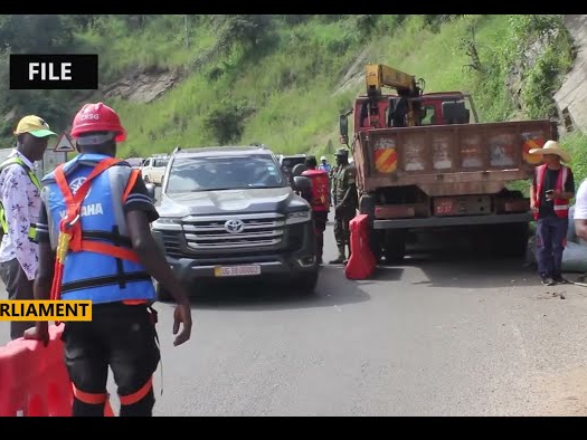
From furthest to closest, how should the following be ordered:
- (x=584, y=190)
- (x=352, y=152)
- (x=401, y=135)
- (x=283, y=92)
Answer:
1. (x=283, y=92)
2. (x=352, y=152)
3. (x=401, y=135)
4. (x=584, y=190)

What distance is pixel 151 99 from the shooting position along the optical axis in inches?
3062

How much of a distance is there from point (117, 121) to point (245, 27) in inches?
2647

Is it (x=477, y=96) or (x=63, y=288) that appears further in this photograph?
(x=477, y=96)

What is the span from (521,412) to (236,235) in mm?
5716

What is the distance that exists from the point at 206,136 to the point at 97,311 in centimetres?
6089

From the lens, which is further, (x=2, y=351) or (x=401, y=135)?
(x=401, y=135)

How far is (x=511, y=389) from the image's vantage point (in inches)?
286

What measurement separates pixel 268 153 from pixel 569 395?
7.56 m

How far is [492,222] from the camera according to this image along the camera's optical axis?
1347 cm

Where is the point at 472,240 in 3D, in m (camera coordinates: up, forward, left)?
(-0.37, 16.89, -3.22)

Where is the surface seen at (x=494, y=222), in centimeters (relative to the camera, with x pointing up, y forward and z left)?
(-4, 1349, -289)

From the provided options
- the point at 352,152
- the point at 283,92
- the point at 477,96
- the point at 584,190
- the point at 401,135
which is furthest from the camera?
the point at 283,92

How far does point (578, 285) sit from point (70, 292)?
9.09 meters

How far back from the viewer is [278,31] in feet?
235

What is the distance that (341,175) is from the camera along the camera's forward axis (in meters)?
15.1

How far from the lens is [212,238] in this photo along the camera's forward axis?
11653mm

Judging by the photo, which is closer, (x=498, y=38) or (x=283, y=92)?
(x=498, y=38)

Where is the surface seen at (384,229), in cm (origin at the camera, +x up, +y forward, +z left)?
(-15, 1466, -141)

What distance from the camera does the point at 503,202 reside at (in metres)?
13.7

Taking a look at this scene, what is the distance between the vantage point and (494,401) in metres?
6.89

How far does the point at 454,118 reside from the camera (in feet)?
54.4

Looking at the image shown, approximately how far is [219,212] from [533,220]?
15.2 ft
